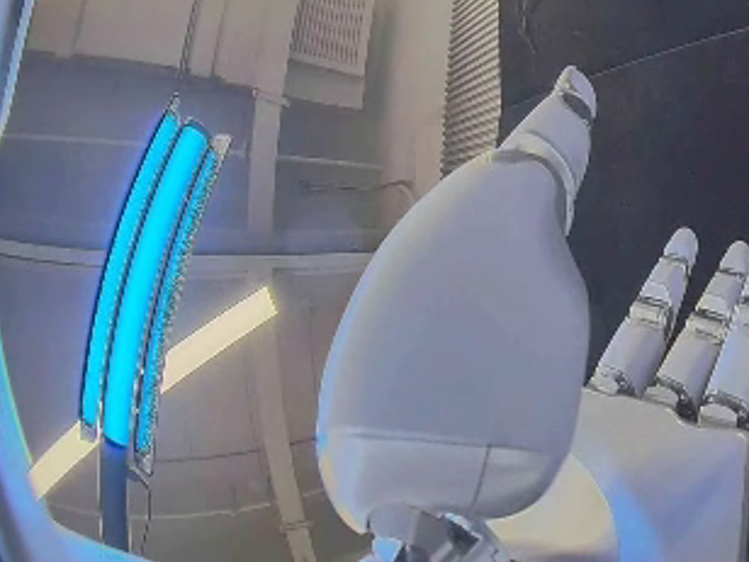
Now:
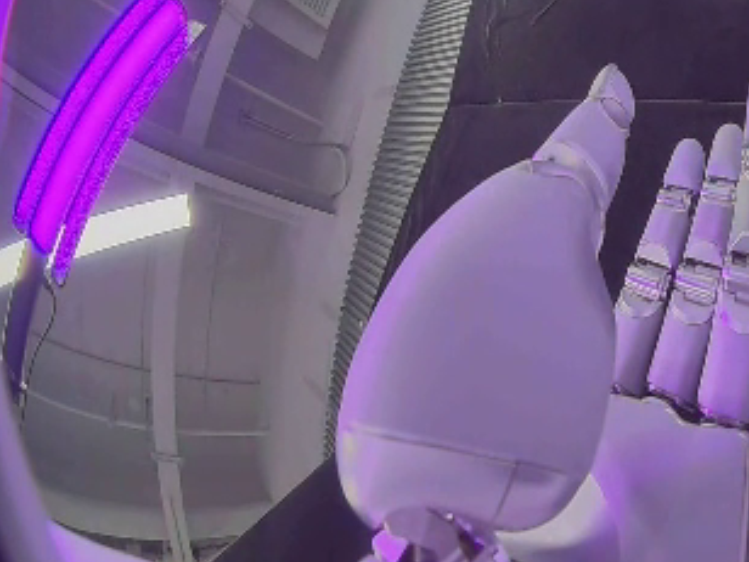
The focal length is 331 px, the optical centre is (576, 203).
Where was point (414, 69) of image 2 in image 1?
[457, 83]
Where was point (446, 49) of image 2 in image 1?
[485, 53]
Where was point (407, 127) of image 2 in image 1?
[465, 143]
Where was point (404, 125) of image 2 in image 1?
[462, 142]
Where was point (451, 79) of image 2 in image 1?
[497, 80]
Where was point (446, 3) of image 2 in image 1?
[472, 7]
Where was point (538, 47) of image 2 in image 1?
[583, 15]
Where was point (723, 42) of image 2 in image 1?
out of view
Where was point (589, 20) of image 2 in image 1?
out of view
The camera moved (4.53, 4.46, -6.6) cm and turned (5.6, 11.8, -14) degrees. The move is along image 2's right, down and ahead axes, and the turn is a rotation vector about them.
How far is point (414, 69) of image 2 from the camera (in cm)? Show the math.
Match in image 1: (457, 83)
Lens distortion: too large to triangulate
Depth ≈ 143.6 cm
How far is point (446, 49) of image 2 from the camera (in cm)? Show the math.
Match in image 1: (485, 53)
Lens distortion: too large to triangulate
Depth ≈ 129.9 cm
